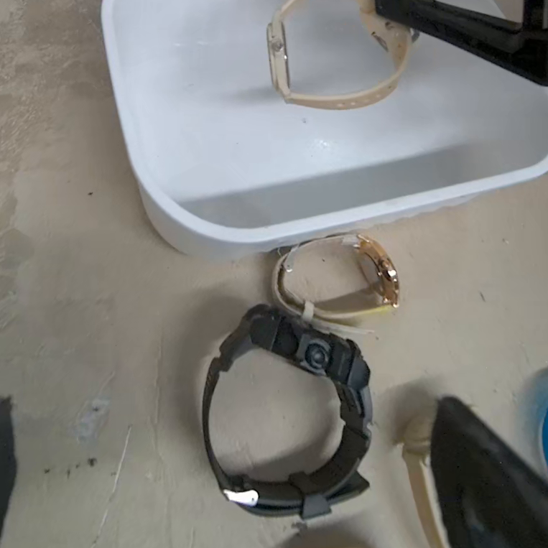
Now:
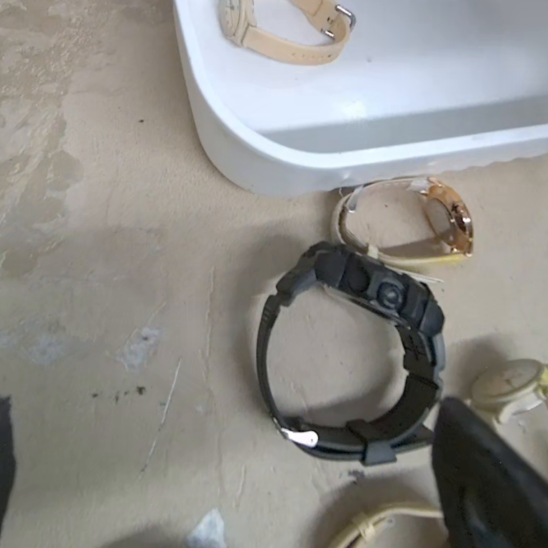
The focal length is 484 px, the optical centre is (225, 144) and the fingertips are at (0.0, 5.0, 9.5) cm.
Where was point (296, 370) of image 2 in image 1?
[241, 428]
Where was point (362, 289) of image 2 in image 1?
[291, 352]
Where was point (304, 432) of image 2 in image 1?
[246, 491]
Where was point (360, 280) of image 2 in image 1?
[290, 343]
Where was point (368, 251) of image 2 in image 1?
[304, 308]
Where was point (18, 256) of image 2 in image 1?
out of view
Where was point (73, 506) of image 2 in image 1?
out of view
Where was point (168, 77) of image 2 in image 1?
[115, 150]
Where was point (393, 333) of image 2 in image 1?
[330, 385]
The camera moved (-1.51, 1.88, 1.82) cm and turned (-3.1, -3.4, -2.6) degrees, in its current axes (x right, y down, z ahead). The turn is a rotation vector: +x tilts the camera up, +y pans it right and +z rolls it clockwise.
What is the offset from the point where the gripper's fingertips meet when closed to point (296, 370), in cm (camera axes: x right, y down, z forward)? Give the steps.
Match in image 1: (241, 428)
Lens distortion: small
Without the rotation = (241, 428) rotated by (3.1, 3.4, 2.6) degrees = (257, 396)
Parallax in x = 257 - 296 = -39 px
Pixels from centre = 257 - 225 = 32 px
Depth = (focal length · move right - pixels from centre · move ahead) / parallax = (484 · (-1.51) - 32 · 1.82) / (-39) = (-730.84 - 58.24) / (-39) = -789.08 / (-39) = 20.2 cm
Right of the camera ≈ 3.0 cm
Down from the camera ≈ 8.9 cm
From the fingertips = (right, down, depth) - fingertips = (3.0, 8.9, 20.2) - (0.0, 5.0, 9.5) = (3.0, 3.9, 10.7) cm
Between the fingers? no
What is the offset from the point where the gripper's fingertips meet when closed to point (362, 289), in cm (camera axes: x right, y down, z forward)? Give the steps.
Match in image 1: (291, 352)
Lens distortion: small
Without the rotation = (291, 352) rotated by (3.1, 3.4, 2.6) degrees = (310, 327)
Parallax in x = 310 - 362 = -52 px
Pixels from centre = 310 - 225 = 85 px
Depth = (focal length · move right - pixels from centre · move ahead) / parallax = (484 · (-1.51) - 85 · 1.82) / (-52) = (-730.84 - 154.7) / (-52) = -885.54 / (-52) = 17.0 cm
Right of the camera ≈ 4.8 cm
Down from the camera ≈ 4.8 cm
From the fingertips = (right, down, depth) - fingertips = (4.8, 4.8, 17.0) - (0.0, 5.0, 9.5) = (4.8, -0.2, 7.5) cm
Between the fingers? no
